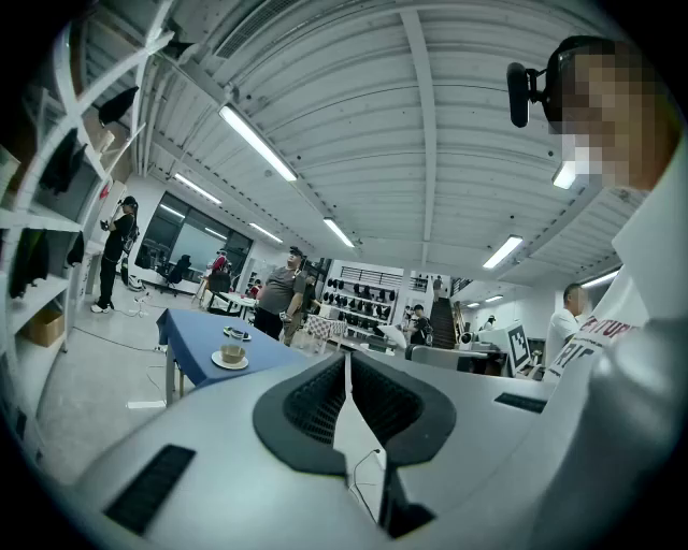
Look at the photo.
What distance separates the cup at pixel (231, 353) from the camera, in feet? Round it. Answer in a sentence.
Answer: It's 2 feet away.
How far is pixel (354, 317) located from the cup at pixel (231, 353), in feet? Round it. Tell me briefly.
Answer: About 12 feet.
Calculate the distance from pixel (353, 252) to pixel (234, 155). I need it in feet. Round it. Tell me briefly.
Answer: ~12 feet
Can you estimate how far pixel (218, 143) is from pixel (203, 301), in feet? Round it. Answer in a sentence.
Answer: That's roughly 9 feet.
